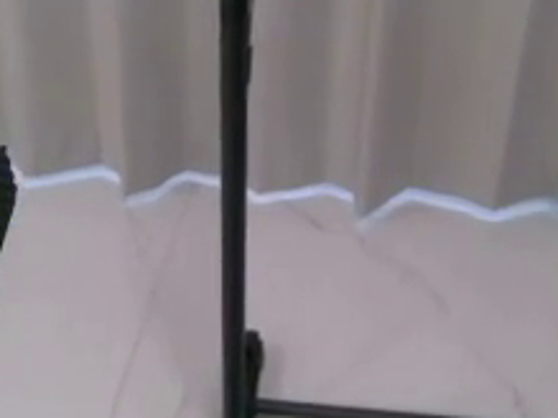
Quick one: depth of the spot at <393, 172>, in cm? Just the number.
146.0
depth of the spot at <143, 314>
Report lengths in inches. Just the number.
47.3
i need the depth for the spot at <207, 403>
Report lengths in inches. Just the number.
41.5
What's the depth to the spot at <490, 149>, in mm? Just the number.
1431
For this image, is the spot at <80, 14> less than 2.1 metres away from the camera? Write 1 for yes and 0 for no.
1
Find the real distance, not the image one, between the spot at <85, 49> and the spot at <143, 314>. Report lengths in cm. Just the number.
49.7
